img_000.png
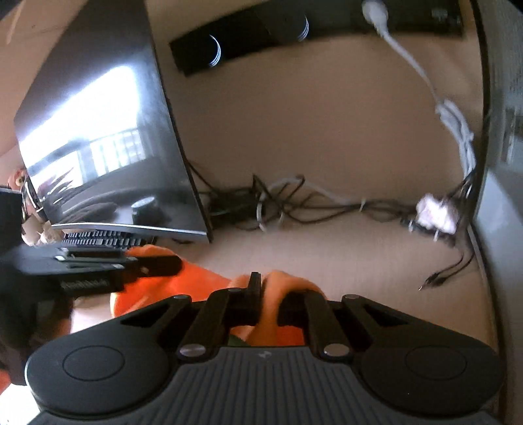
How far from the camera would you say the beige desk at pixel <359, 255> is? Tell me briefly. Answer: 339 mm, roughly.
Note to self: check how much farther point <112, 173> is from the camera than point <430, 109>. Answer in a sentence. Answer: The gap is 56 mm.
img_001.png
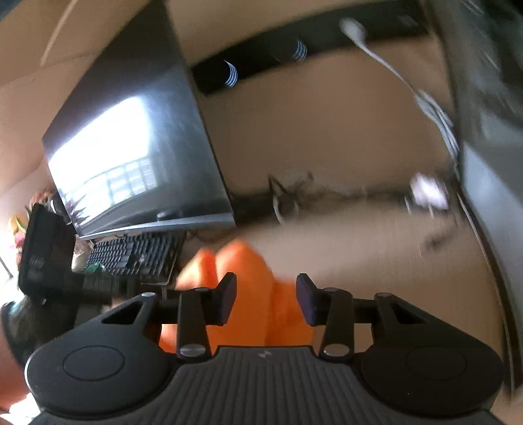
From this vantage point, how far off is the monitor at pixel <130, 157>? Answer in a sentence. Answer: Its depth is about 396 mm.
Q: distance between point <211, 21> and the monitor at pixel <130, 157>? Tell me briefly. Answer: Around 311 mm, point to point.
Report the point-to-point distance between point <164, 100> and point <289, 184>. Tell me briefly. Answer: 283 mm
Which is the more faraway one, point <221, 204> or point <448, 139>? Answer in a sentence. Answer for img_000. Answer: Point <221, 204> is further.
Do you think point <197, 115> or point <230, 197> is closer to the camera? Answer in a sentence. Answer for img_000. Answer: That would be point <197, 115>.
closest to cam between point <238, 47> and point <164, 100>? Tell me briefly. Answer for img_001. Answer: Closer: point <164, 100>
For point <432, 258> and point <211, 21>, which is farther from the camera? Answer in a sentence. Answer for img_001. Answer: I think point <211, 21>.
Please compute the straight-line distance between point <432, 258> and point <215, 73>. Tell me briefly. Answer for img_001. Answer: Approximately 498 mm.
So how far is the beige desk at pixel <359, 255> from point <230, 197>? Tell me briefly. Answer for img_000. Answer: Approximately 273 mm.
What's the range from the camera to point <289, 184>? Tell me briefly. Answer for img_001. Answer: 482 mm, roughly.
